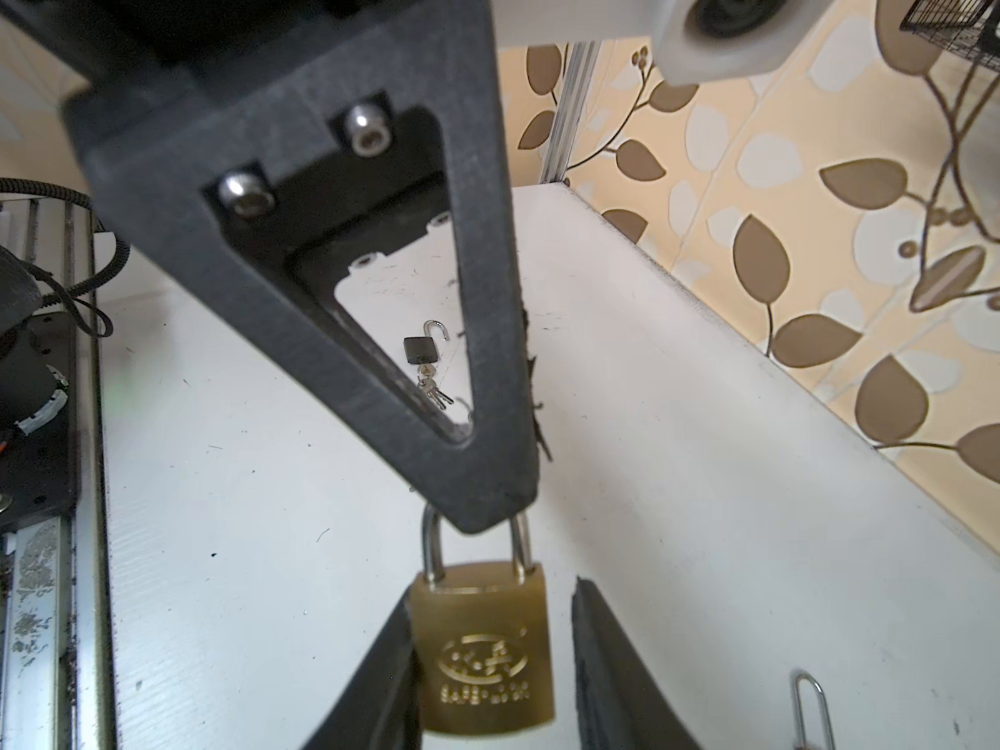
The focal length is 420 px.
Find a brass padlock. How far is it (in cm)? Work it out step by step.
Location: (477, 605)
Opposite edges: (412, 624), (547, 613)
Size in pixels = √((547 − 412)² + (624 − 613)²) = 135 px
Real size ≈ 2.4 cm
Depth = focal length × real size / size in pixels = 420 × 2.4 / 135 = 7.5 cm
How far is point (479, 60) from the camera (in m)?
0.062
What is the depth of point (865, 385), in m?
0.523
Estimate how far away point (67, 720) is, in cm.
23.1
